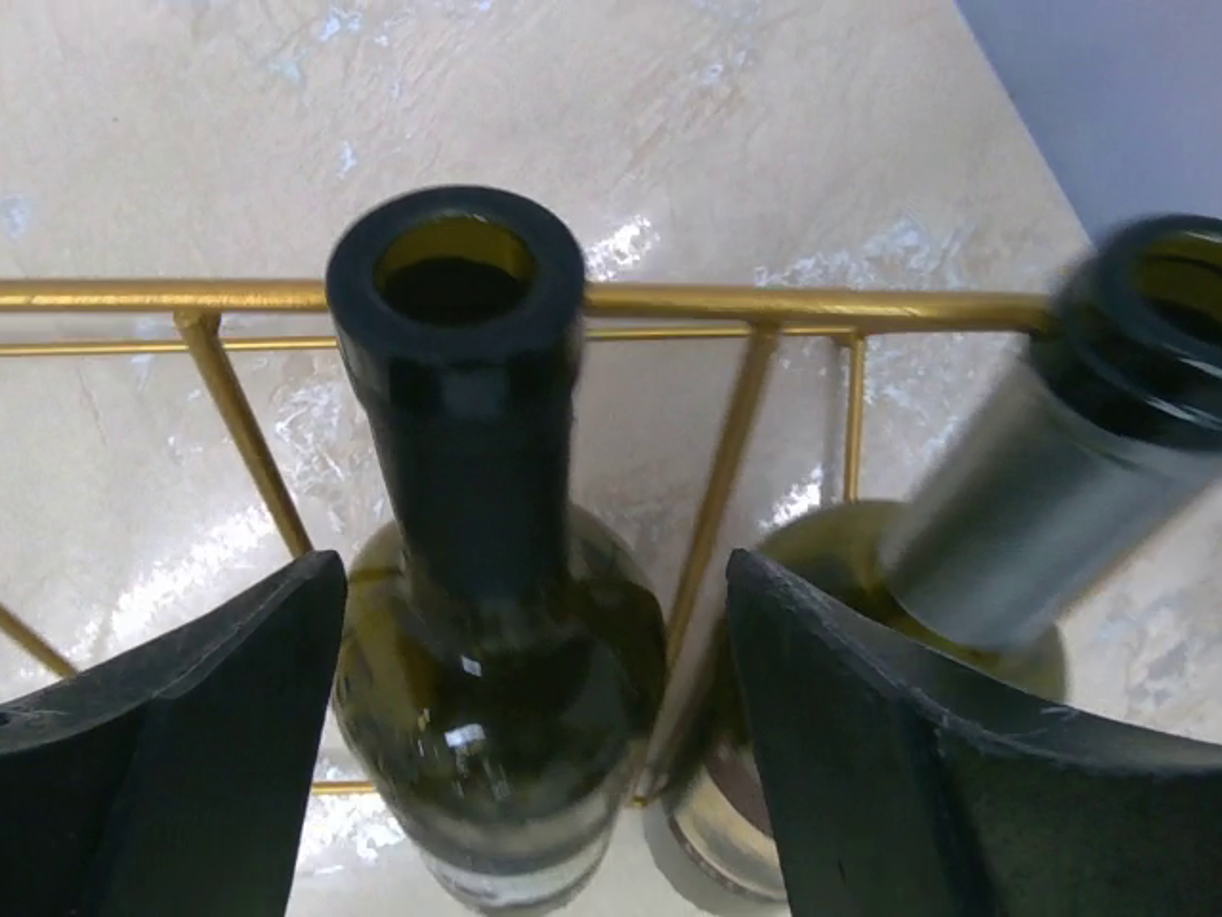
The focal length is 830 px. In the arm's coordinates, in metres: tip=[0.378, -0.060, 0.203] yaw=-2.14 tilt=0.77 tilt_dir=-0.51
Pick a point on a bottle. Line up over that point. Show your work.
Bottle: pixel (499, 679)
Going straight down, the gripper lands at: (529, 616)
Gap right in the image ≈ -0.005 m
Gap up in the image ≈ -0.010 m
Image right, in the arm's axes = (cos(yaw), sin(yaw)) = (cos(-2.14), sin(-2.14)) = (-0.539, -0.842)
Image up, in the arm's axes = (-sin(yaw), cos(yaw)) = (0.842, -0.539)
Move = gap right × image right + gap up × image up = -0.005 × (-0.539, -0.842) + (-0.010) × (0.842, -0.539) = (-0.006, 0.010) m
Target = tip + move = (0.378, -0.060) + (-0.006, 0.010) = (0.372, -0.050) m
Length of the move = √((-0.006)² + 0.010²) = 0.012 m
Lined up before moving (within 0.02 m)? 0.012 < 0.02, so yes
